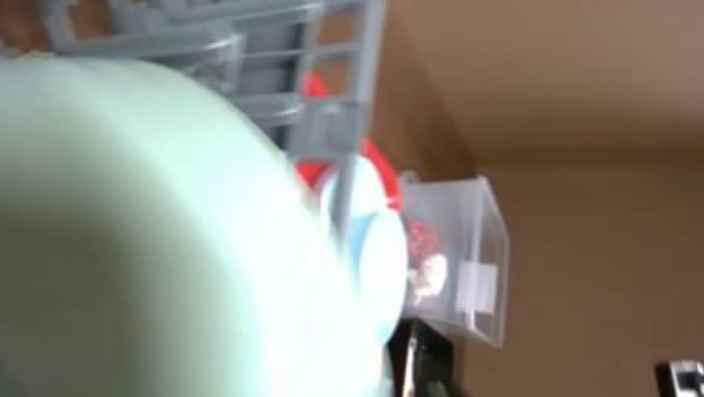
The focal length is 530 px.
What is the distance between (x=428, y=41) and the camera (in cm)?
70.2

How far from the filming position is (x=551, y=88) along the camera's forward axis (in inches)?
31.43

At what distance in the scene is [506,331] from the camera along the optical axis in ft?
3.61

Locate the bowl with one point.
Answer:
[126,262]

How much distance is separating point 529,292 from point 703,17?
0.64 m

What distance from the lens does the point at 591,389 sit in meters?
1.02

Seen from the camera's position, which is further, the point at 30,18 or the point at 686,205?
the point at 686,205

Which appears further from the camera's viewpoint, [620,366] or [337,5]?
[620,366]

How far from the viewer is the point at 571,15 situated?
61.9 cm

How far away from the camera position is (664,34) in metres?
0.64

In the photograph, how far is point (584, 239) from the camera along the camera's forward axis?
1.08m

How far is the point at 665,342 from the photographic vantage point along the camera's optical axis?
0.99 m

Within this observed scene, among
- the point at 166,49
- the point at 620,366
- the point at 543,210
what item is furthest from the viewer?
the point at 543,210

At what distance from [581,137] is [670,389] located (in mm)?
539

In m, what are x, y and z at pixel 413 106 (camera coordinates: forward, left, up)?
(0.726, -0.083, 0.125)

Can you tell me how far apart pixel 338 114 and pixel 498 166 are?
0.96m

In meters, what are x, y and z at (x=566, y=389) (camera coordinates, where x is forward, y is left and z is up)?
(1.035, -0.411, -0.368)

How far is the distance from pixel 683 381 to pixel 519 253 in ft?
2.00
